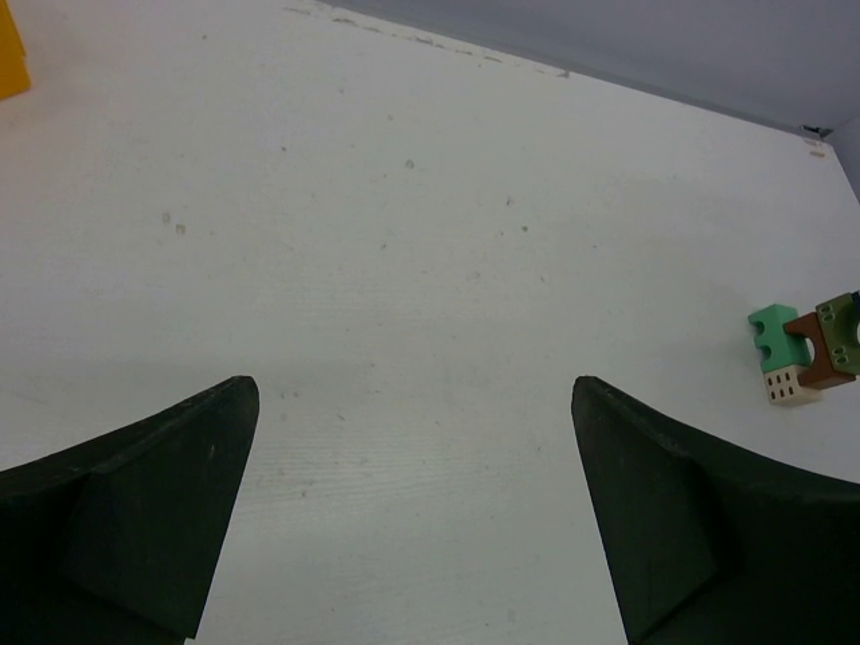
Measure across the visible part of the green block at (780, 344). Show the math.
Actual size ~ 6.0 cm
Endpoints: (770, 305), (786, 366)
Apparent size = sqrt((786 - 770)**2 + (366 - 305)**2) = 63 px
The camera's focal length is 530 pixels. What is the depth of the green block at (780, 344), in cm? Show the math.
Distance from the camera = focal length * actual size / apparent size = 530 * 6.0 / 63 = 50.5 cm
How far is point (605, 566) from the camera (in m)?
0.355
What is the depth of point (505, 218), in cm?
44.2
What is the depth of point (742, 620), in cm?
7.3
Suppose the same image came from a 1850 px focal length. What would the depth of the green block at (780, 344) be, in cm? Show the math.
Distance from the camera = focal length * actual size / apparent size = 1850 * 6.0 / 63 = 176.2 cm
